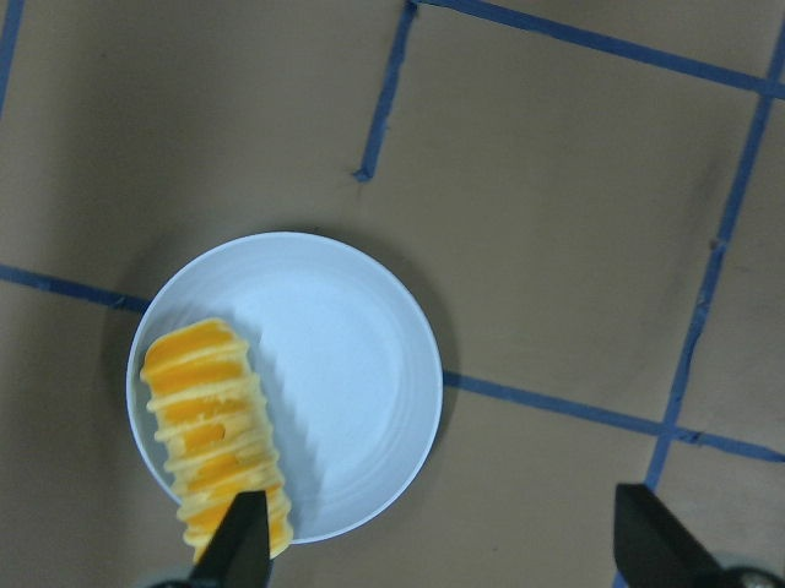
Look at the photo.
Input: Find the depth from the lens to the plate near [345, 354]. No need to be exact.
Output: roughly 382 mm
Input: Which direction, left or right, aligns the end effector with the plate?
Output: left
